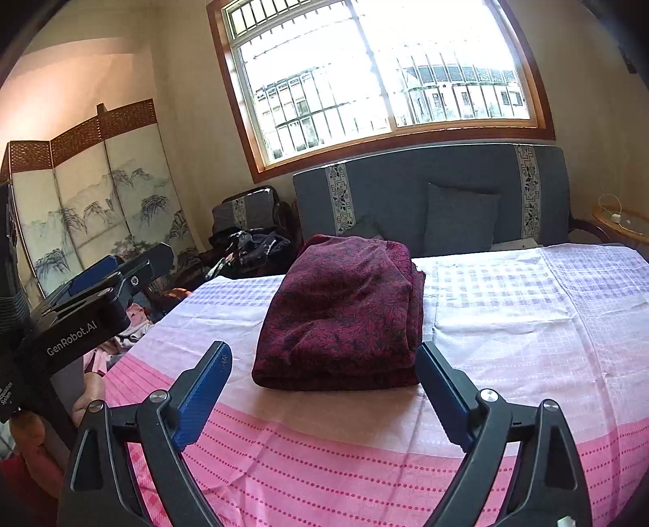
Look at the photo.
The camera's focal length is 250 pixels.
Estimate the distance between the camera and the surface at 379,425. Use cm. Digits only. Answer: 22.2
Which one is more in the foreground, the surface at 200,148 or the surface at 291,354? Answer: surface at 291,354
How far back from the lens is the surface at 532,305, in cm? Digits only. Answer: 29.2
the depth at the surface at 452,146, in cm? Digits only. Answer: 100.6
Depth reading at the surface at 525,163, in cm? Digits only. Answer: 85.7
